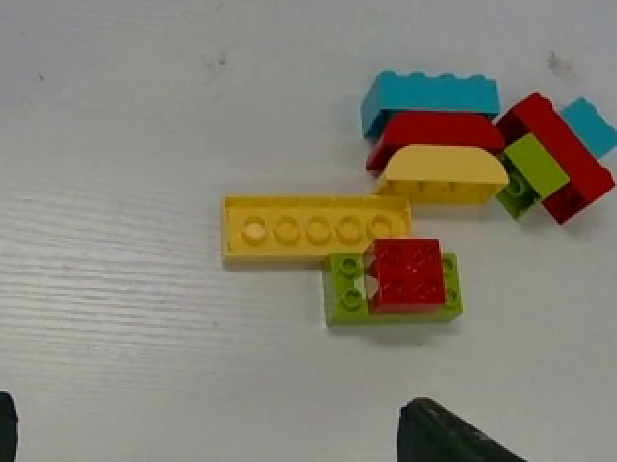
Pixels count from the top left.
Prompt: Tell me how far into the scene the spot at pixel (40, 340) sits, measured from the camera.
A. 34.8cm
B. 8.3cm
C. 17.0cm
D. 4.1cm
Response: A. 34.8cm

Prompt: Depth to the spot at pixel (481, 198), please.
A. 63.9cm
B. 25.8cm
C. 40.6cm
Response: C. 40.6cm

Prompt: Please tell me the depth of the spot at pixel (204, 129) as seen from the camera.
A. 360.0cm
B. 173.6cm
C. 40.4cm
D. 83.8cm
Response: C. 40.4cm

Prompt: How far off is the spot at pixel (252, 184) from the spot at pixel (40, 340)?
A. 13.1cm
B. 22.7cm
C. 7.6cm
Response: A. 13.1cm

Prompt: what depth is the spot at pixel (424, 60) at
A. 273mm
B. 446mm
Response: B. 446mm

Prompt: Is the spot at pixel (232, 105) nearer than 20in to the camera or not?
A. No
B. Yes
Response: B. Yes

